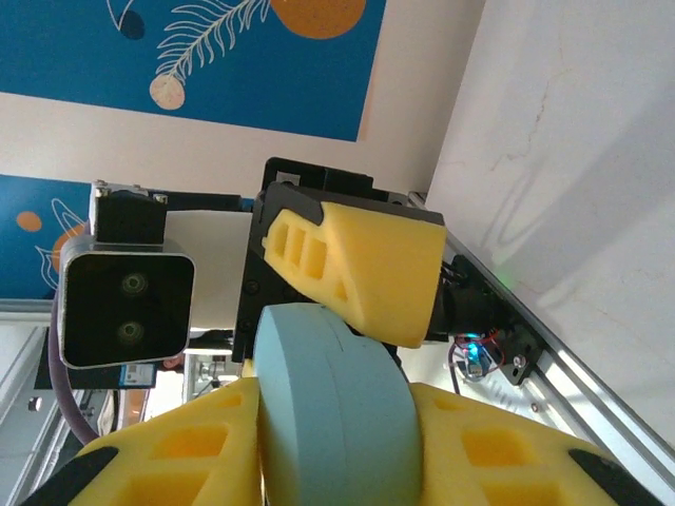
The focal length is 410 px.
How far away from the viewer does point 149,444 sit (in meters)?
0.067

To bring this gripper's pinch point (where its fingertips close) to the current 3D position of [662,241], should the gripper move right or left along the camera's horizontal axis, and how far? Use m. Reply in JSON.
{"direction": "right", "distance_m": 0.265}

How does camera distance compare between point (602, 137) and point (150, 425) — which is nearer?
point (150, 425)

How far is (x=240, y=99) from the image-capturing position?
0.643 m

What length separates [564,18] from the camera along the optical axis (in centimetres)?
44.6

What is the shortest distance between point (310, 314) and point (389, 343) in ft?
0.061

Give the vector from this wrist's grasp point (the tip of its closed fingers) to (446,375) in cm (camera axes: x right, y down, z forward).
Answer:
(17.0, 15.6, 53.6)

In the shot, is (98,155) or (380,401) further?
(98,155)

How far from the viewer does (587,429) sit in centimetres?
38.8

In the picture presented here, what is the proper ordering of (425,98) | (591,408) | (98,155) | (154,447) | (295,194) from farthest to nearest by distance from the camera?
1. (425,98)
2. (98,155)
3. (591,408)
4. (295,194)
5. (154,447)

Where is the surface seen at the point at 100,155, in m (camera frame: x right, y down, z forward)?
(-0.367, -0.151, 0.645)

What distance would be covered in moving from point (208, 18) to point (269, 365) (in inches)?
24.94

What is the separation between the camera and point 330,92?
2.182 feet

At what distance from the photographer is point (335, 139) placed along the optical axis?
0.705m

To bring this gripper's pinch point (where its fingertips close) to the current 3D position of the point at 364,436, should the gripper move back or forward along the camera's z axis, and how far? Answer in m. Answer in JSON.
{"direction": "back", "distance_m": 0.024}

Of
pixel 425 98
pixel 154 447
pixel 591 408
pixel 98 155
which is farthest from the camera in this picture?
pixel 425 98

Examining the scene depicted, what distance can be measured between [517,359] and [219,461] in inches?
18.66

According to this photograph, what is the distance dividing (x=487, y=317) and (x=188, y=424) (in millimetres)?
489

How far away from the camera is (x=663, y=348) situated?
0.326 metres

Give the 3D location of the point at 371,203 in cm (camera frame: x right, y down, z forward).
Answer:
(1.1, -1.4, 12.0)

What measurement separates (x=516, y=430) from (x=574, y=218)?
415mm

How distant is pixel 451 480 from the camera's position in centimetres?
6.2

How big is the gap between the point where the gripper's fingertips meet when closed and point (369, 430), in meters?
0.024

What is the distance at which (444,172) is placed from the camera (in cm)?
67.3

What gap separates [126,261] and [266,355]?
0.075 m

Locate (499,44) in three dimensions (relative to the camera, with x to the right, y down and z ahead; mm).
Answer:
(223, -279, 553)

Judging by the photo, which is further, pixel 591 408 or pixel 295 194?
pixel 591 408
